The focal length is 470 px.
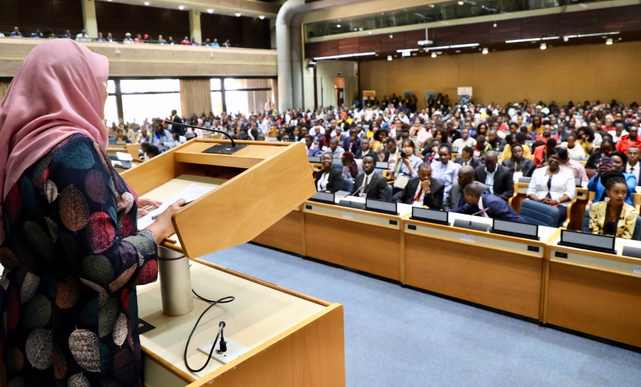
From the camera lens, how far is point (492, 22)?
15721mm

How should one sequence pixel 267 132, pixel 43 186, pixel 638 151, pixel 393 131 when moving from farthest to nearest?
pixel 267 132 > pixel 393 131 > pixel 638 151 > pixel 43 186

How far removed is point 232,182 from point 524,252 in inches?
109

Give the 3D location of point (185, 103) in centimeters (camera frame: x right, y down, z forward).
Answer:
(-537, -357, 1896)

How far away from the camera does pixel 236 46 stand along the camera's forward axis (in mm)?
21323

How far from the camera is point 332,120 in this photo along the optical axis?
45.2 ft

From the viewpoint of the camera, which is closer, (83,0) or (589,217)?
(589,217)

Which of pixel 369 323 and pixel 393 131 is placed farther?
pixel 393 131

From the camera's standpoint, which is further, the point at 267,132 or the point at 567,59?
the point at 567,59

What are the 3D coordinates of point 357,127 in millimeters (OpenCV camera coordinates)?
(846, -1531, 10954)

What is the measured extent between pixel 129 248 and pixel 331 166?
4.89m

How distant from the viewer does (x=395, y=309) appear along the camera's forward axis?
12.7ft

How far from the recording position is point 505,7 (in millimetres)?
15167

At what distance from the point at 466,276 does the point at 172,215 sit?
10.1ft

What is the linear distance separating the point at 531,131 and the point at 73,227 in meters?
12.3

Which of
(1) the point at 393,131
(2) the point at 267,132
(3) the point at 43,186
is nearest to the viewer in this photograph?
(3) the point at 43,186

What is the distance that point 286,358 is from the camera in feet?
4.94

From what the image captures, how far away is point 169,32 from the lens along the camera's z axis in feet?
64.8

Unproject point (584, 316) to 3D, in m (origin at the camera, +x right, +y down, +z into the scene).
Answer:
(1.85, 0.86, 3.30)

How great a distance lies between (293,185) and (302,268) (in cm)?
339

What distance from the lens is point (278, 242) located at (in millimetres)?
5460

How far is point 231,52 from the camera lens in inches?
757

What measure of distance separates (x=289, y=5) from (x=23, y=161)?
66.1 ft
